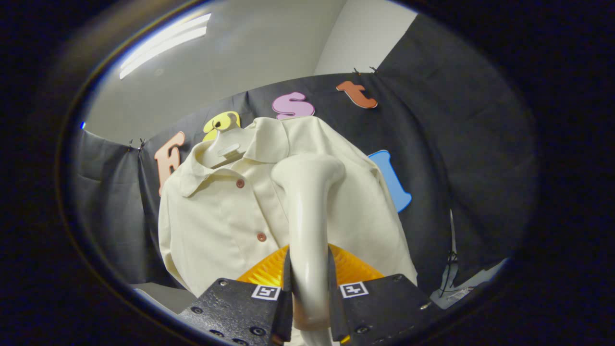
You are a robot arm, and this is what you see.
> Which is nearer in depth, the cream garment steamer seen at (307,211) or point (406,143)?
cream garment steamer seen at (307,211)
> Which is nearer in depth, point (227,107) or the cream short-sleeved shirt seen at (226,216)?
cream short-sleeved shirt seen at (226,216)
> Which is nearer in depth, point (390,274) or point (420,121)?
point (390,274)
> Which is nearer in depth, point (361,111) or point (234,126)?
point (234,126)
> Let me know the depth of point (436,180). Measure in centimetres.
59.0
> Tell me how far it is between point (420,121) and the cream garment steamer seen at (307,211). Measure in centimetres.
92.0
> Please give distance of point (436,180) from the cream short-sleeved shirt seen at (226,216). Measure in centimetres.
84.2
